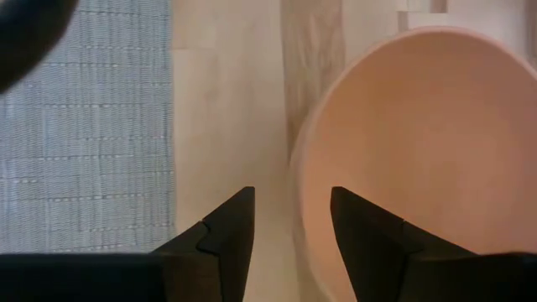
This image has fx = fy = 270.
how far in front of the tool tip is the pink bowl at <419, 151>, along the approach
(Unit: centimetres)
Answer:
7.9 centimetres
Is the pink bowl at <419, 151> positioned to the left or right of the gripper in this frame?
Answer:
right
